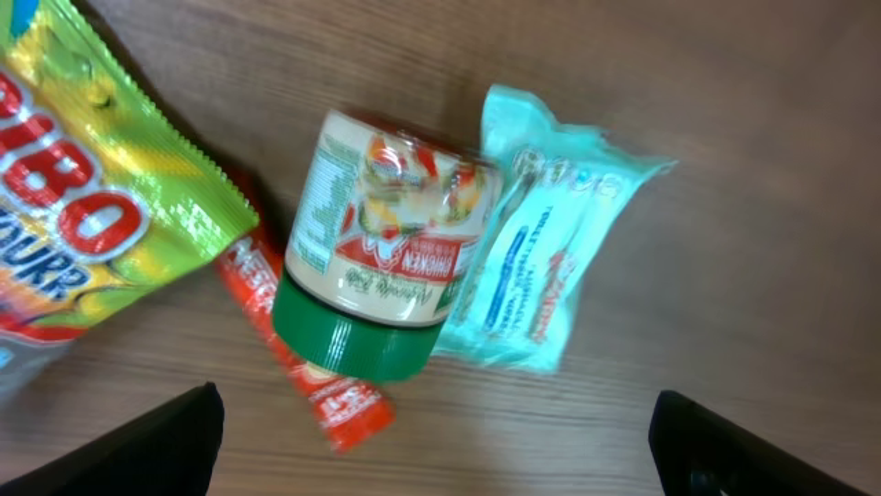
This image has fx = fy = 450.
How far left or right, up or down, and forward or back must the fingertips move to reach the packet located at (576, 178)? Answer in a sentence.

To touch the packet located at (576, 178), the robot must shift its gripper 6cm to the right, 2cm up and 11cm forward.

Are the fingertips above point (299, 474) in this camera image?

Yes.

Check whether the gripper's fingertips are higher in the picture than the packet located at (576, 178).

No.

